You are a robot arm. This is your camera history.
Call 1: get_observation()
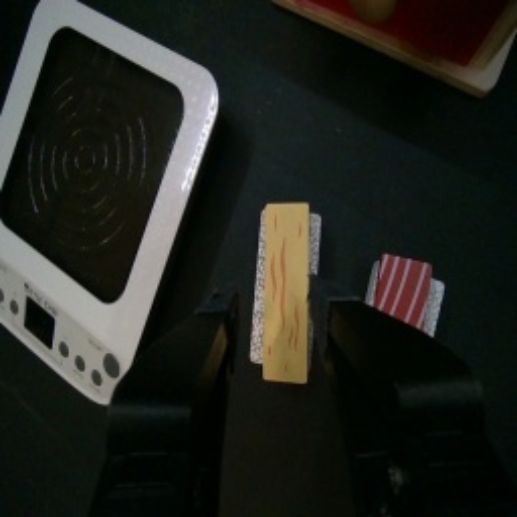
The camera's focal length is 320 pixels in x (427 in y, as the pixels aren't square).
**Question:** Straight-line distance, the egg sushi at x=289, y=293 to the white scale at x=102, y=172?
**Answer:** Around 14.8cm

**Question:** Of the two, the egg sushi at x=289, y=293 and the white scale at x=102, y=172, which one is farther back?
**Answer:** The white scale

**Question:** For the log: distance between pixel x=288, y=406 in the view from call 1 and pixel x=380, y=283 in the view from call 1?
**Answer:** Around 8.6cm

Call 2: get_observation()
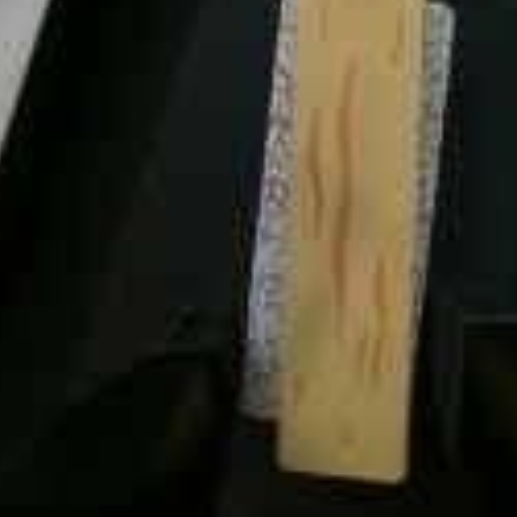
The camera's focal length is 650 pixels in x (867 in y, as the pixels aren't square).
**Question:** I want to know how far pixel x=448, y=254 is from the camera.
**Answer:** Around 15.2cm

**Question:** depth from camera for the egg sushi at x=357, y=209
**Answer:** Around 12.5cm

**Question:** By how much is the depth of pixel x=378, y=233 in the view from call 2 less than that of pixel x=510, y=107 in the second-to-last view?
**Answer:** 6.0cm

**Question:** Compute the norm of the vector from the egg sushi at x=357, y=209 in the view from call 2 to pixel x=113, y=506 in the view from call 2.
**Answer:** Around 6.7cm

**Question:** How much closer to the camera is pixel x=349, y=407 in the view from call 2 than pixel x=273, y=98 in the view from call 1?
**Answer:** 9.7cm

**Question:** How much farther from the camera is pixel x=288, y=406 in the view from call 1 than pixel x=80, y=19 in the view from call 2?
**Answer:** 3.4cm

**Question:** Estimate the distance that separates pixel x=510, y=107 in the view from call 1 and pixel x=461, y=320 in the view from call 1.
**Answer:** Around 9.7cm

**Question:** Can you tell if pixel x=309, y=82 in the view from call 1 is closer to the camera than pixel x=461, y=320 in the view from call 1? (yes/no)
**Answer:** No

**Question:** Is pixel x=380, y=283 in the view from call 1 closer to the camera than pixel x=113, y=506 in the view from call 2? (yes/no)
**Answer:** No

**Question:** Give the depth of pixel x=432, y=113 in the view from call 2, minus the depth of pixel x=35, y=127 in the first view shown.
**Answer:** -11.2cm

